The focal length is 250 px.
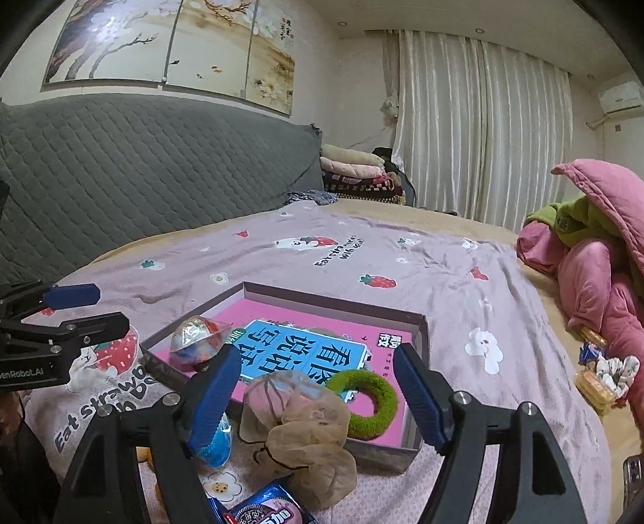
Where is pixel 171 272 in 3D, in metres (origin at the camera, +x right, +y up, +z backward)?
(-0.330, -0.018, -0.486)

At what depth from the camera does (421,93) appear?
215.8 cm

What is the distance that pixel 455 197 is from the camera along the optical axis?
2378 millimetres

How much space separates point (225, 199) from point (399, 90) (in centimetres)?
238.4

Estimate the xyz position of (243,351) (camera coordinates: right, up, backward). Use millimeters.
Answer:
(-97, -109, -287)

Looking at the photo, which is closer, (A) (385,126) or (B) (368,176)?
(B) (368,176)

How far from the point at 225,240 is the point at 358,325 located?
520 mm

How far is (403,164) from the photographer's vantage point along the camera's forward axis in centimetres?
248.3

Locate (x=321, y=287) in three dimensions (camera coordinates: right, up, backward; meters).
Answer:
(-0.001, -0.048, -0.482)

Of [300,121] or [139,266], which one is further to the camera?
[300,121]

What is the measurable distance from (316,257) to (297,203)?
590 millimetres

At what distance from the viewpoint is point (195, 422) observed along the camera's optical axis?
0.199 ft

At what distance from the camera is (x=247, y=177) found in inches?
46.43

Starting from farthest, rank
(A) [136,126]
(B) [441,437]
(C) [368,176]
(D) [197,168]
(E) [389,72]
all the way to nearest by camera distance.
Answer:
(E) [389,72]
(C) [368,176]
(D) [197,168]
(A) [136,126]
(B) [441,437]

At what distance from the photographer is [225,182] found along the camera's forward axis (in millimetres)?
1047

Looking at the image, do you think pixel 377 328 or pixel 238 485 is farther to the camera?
pixel 377 328

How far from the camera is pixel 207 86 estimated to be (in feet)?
3.349

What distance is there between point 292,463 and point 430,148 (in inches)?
112.67

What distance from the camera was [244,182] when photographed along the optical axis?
45.73 inches

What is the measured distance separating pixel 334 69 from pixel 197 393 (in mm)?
3234

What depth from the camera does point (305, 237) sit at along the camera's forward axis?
2.439 feet

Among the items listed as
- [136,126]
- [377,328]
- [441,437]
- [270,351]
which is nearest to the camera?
[441,437]

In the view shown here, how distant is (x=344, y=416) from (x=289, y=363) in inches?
5.64
